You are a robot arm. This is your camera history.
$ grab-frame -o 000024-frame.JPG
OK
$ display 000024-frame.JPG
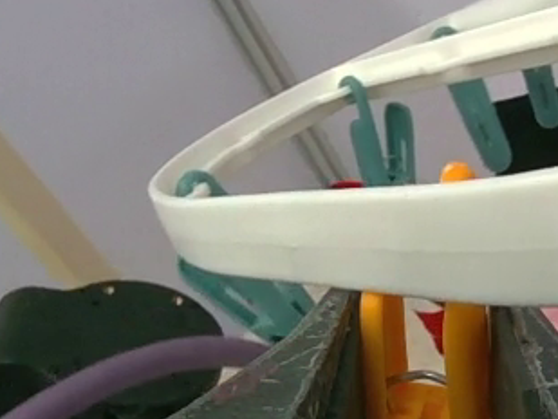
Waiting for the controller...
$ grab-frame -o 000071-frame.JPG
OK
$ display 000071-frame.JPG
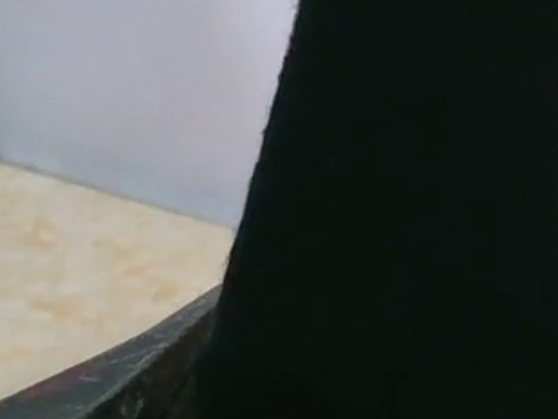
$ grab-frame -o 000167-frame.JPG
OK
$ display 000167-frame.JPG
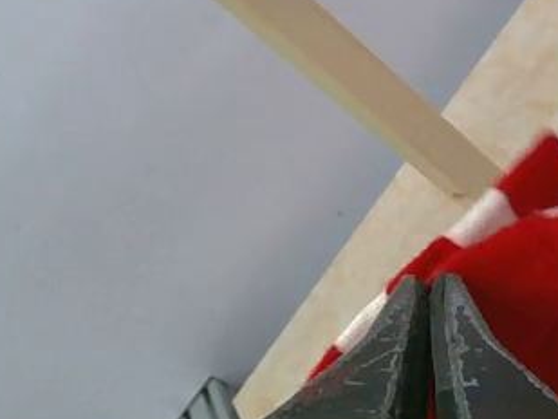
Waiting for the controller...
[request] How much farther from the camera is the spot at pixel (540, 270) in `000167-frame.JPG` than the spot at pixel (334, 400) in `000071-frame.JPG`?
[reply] 4 centimetres.
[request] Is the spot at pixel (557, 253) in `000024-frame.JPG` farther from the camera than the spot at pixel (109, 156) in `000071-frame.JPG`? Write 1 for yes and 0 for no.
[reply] 0
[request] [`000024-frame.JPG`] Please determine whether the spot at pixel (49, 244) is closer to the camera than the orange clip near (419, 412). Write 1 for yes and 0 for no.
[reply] 0
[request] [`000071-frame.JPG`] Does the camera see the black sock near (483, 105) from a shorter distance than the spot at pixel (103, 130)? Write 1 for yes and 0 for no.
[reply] 1
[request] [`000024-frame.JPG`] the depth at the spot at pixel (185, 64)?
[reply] Approx. 96 centimetres.
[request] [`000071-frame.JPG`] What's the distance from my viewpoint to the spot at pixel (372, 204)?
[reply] Approx. 9 centimetres.
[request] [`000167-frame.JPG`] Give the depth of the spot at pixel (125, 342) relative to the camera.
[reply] Approx. 80 centimetres.
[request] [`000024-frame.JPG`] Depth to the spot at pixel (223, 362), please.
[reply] Approx. 25 centimetres.
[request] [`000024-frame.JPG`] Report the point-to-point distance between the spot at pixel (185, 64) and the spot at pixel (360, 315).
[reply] Approx. 86 centimetres.
